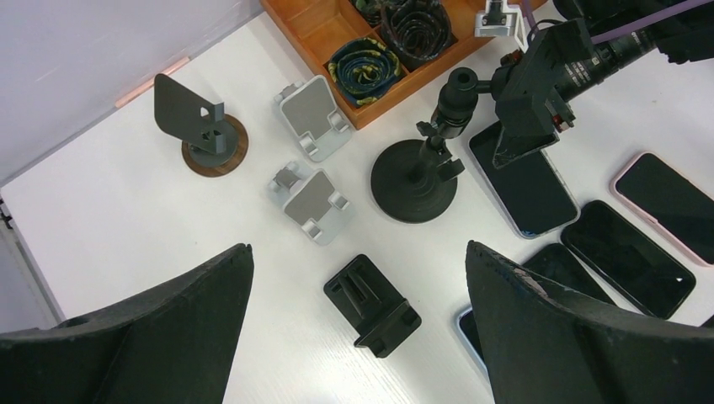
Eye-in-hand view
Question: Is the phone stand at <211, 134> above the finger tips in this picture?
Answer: yes

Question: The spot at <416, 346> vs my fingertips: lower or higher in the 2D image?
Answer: lower

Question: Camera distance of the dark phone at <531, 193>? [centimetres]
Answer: 46.5 centimetres

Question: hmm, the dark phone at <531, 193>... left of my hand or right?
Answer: right

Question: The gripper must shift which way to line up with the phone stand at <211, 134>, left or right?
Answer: left

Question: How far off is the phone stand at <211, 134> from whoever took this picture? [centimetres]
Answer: 45.1 centimetres

